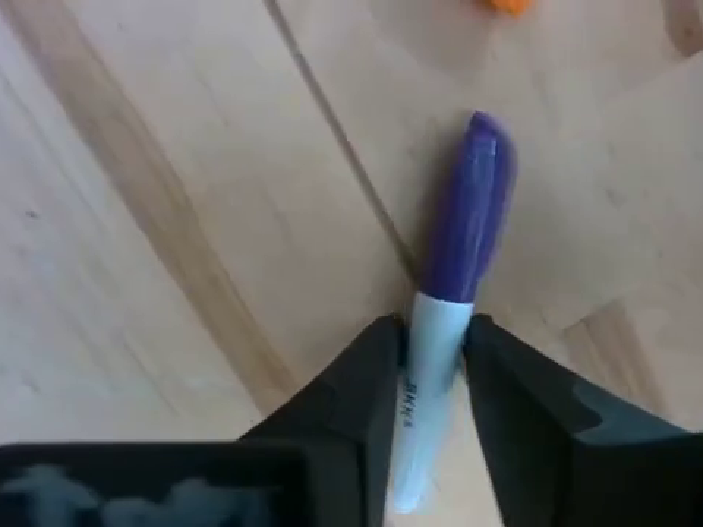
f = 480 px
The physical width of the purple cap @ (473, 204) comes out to 1 centimeter.
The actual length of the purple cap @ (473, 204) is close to 3 centimeters.
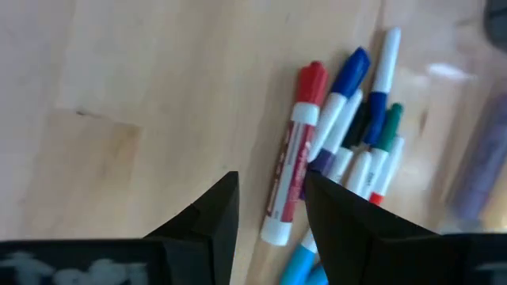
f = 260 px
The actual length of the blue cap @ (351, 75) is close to 3 centimeters.
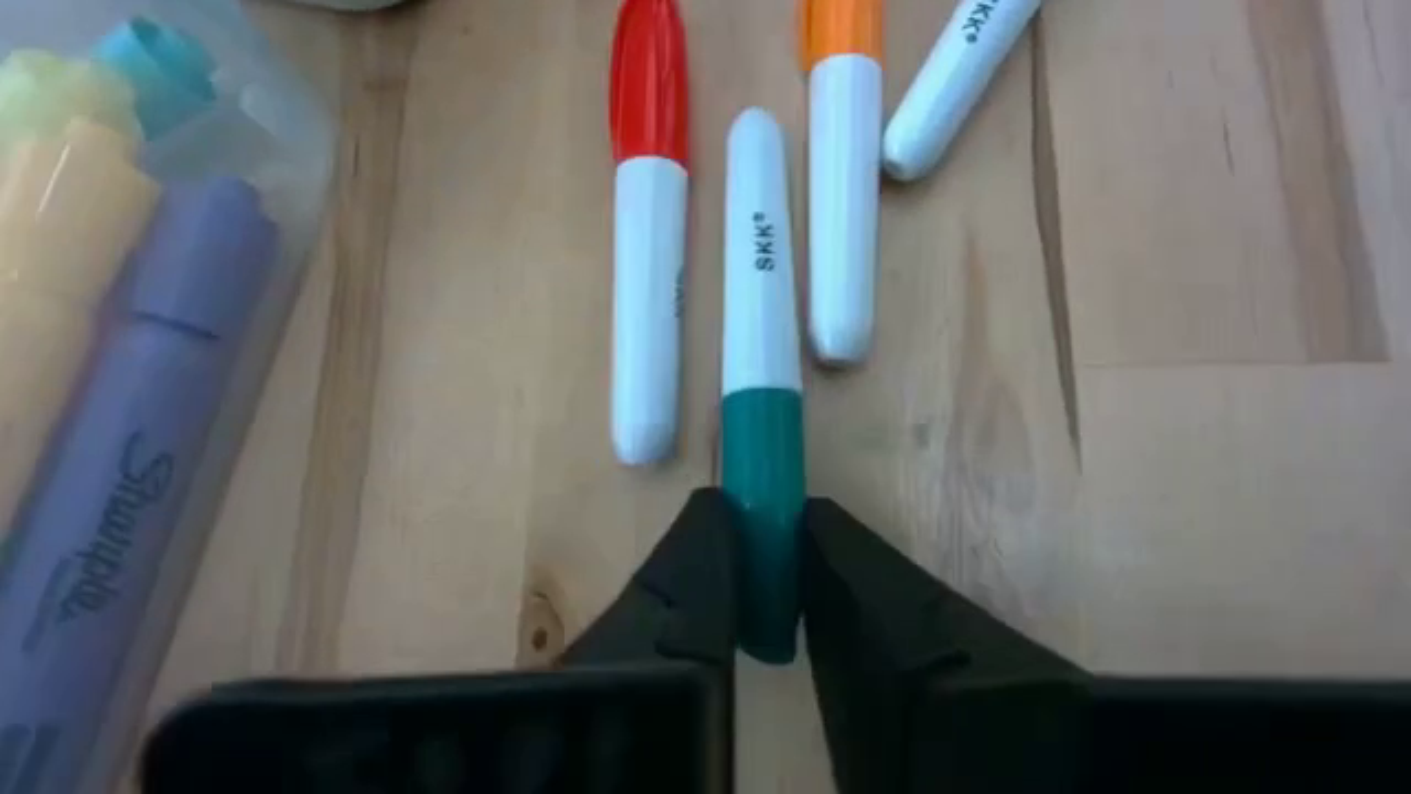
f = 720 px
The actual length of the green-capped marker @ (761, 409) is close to 8 centimeters.
